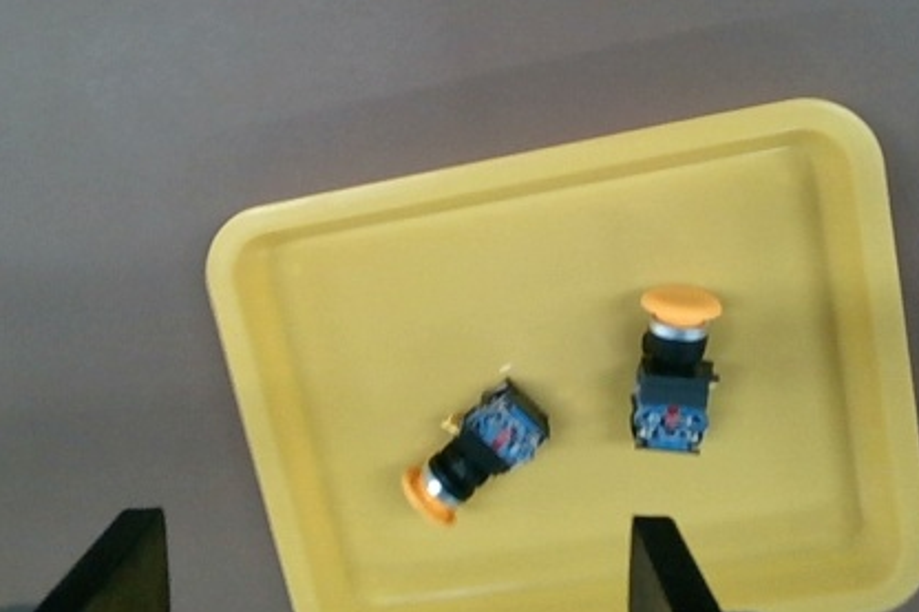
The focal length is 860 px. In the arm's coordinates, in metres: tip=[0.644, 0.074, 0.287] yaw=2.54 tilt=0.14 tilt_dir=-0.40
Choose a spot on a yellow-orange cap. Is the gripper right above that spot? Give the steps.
Yellow-orange cap: pixel (681, 306)
Where the gripper would land: (511, 266)
Gap right in the image ≈ 0.084 m
Gap up in the image ≈ -0.013 m
Image right, in the arm's axes = (cos(yaw), sin(yaw)) = (cos(2.54), sin(2.54)) = (-0.824, 0.566)
Image up, in the arm's axes = (-sin(yaw), cos(yaw)) = (-0.566, -0.824)
Move = gap right × image right + gap up × image up = 0.084 × (-0.824, 0.566) + (-0.013) × (-0.566, -0.824) = (-0.062, 0.058) m
Target = tip + move = (0.644, 0.074) + (-0.062, 0.058) = (0.582, 0.132) m
Length of the move = √((-0.062)² + 0.058²) = 0.085 m
Lined up (within 0.02 m)? 0.085 ≥ 0.02, so no
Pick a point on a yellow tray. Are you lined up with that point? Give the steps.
Yellow tray: pixel (376, 303)
Where the gripper would land: (511, 266)
Gap right in the image ≈ -0.072 m
Gap up in the image ≈ -0.020 m
Image right, in the arm's axes = (cos(yaw), sin(yaw)) = (cos(2.54), sin(2.54)) = (-0.824, 0.566)
Image up, in the arm's axes = (-sin(yaw), cos(yaw)) = (-0.566, -0.824)
Move = gap right × image right + gap up × image up = -0.072 × (-0.824, 0.566) + (-0.020) × (-0.566, -0.824) = (0.071, -0.024) m
Target = tip + move = (0.644, 0.074) + (0.071, -0.024) = (0.715, 0.050) m
Length of the move = √(0.071² + (-0.024)²) = 0.075 m
Lined up (within 0.02 m)? 0.075 ≥ 0.02, so no
